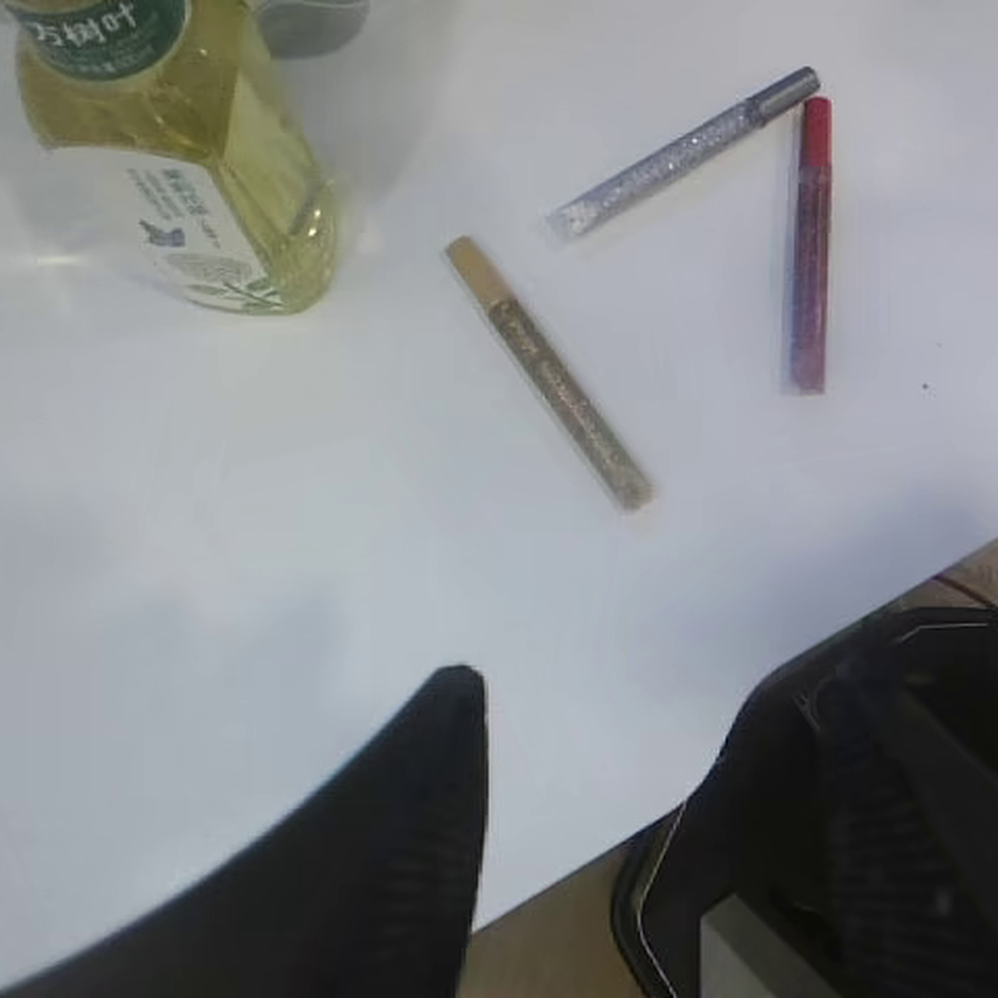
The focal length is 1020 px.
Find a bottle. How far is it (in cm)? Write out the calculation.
Position in the image: (177, 146)
Endpoints: (85, 186), (281, 99)
Apparent span = √((281 − 85)² + (186 − 99)²) = 214 px
True span ≈ 6.3 cm
Depth = focal length × true span ÷ apparent span = 1020 × 6.3 ÷ 214 = 30.0 cm
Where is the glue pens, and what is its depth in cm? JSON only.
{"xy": [547, 375], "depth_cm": 40.6}
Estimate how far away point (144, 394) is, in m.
0.40
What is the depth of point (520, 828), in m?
0.38
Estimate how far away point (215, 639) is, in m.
0.38
